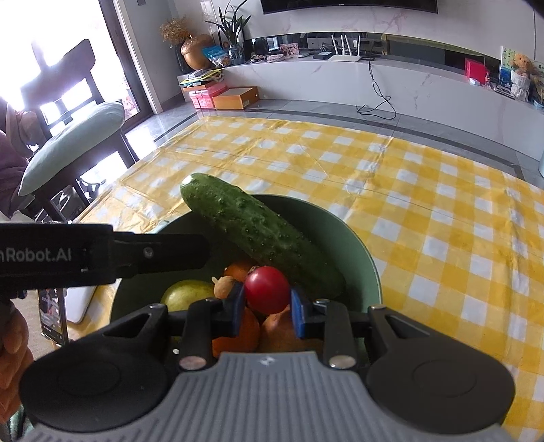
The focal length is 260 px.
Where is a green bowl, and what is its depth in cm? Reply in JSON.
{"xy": [360, 251], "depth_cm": 16.5}
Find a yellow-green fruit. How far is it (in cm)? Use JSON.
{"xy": [185, 294], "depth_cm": 18.9}
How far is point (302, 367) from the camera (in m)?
0.055
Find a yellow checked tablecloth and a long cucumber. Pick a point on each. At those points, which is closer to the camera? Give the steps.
Yellow checked tablecloth: pixel (442, 203), depth ≈ 27.3 cm
Long cucumber: pixel (258, 234), depth ≈ 17.7 cm
Compare the depths: 17.7 < 27.3
Closer: long cucumber
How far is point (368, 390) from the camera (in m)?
0.046
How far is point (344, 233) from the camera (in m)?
0.179
